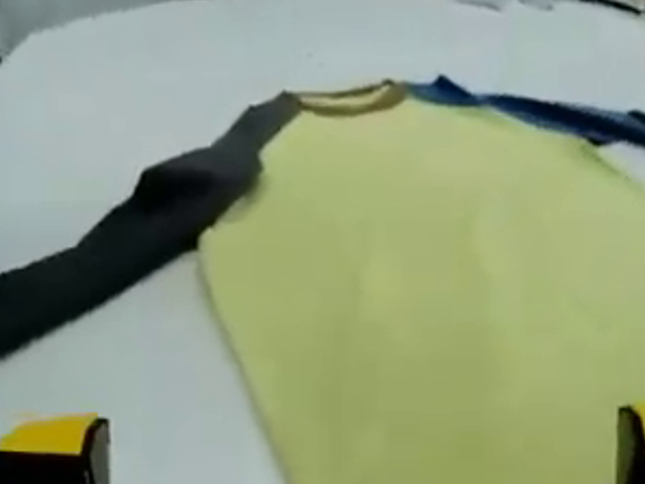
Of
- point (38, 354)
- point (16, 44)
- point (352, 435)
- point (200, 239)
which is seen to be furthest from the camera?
point (16, 44)

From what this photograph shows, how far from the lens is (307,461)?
178mm

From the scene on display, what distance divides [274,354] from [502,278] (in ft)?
0.456

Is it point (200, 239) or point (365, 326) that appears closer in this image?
point (365, 326)

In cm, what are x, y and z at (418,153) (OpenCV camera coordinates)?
(7.8, -7.3, 36.9)

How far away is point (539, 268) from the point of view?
26.5cm

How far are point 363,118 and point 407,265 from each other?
200 mm

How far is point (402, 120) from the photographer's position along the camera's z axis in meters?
0.417

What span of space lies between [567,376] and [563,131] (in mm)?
301

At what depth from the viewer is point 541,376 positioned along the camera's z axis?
20.5 centimetres

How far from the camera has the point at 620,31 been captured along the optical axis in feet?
3.136

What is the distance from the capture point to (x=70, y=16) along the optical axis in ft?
6.773

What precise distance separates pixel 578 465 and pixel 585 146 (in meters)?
0.317

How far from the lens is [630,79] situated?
23.66 inches

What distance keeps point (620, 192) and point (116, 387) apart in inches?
15.43

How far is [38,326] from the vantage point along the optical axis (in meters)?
0.224

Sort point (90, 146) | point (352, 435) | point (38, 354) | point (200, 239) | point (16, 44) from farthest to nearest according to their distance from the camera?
1. point (16, 44)
2. point (90, 146)
3. point (200, 239)
4. point (38, 354)
5. point (352, 435)

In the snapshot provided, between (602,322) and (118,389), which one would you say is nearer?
(118,389)

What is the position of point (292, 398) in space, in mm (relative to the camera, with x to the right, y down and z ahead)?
(-15, 71, 202)

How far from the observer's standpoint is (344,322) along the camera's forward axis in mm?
237

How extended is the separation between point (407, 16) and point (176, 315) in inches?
30.46

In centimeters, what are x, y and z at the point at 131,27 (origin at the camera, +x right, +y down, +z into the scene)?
(-37.2, -39.9, 75.7)

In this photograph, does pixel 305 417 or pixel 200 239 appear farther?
pixel 200 239
